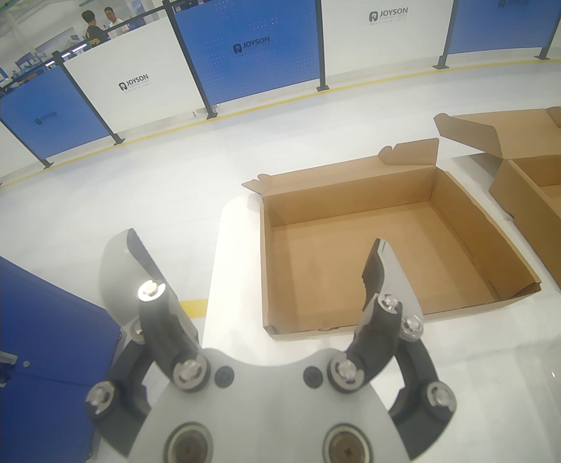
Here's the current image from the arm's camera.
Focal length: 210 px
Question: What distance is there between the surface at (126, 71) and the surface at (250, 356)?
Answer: ~3.40 meters.

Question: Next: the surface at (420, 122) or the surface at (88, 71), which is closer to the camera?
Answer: The surface at (420, 122).

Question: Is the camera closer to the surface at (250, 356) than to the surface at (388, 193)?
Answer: Yes.

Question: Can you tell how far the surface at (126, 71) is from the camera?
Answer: ~2.35 meters.

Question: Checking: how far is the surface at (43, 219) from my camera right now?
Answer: ~2.12 meters.

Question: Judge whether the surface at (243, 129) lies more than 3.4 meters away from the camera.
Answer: No.

